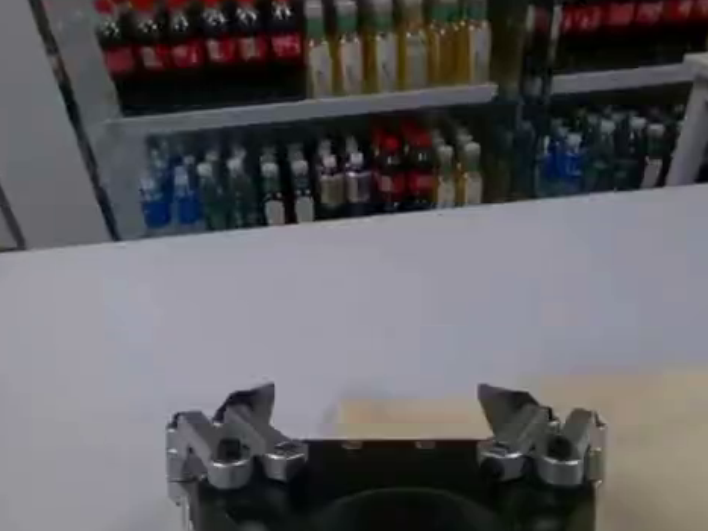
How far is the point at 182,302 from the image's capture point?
0.38 meters

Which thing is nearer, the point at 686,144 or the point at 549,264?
the point at 549,264

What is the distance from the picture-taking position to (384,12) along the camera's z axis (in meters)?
1.10

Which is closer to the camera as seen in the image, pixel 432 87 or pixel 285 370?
pixel 285 370

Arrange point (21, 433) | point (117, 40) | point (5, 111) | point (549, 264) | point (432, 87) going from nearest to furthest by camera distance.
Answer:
point (21, 433)
point (549, 264)
point (117, 40)
point (432, 87)
point (5, 111)

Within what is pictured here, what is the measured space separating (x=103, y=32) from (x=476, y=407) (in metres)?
1.13

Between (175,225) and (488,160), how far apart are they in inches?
32.33

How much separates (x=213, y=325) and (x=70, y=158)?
66.85 inches

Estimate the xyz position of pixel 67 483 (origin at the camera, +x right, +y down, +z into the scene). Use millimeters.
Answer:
(-145, 110, 248)

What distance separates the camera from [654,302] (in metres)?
0.35

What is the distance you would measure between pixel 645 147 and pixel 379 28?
754 mm

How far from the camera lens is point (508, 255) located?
40.9cm

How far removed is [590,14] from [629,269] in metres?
1.01

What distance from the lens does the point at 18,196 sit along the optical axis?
1781 mm

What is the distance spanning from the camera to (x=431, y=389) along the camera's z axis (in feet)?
0.95

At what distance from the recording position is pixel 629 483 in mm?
231

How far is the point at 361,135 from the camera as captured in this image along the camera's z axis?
1.35 meters

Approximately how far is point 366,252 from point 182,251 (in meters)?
0.16

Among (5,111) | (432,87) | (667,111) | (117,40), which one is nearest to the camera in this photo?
(117,40)

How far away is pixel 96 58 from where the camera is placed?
3.569 ft

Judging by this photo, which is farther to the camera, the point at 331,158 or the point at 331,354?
the point at 331,158

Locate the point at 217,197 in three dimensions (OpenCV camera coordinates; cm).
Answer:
(-33.4, -16.4, 122.4)

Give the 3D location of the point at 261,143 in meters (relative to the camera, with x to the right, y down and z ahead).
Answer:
(-0.254, -0.334, 1.374)
